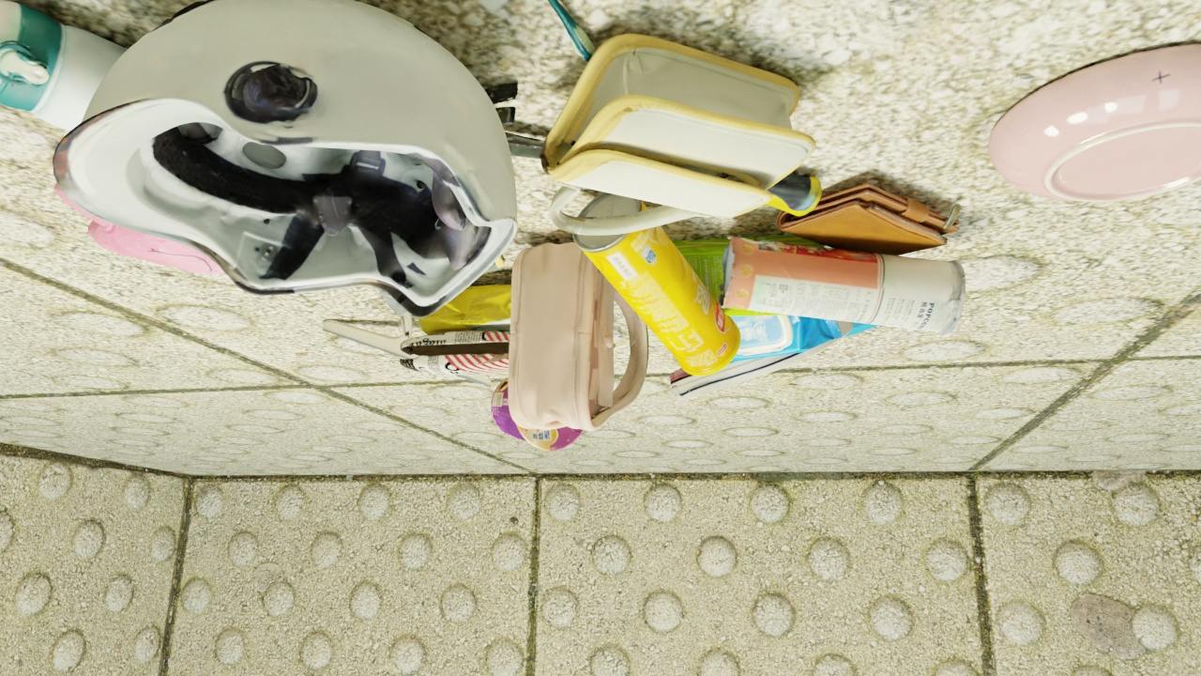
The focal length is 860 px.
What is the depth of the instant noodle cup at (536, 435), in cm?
112.2
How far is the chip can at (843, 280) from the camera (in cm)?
81.0
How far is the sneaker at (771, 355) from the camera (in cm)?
107.1
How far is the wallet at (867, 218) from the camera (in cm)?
78.1
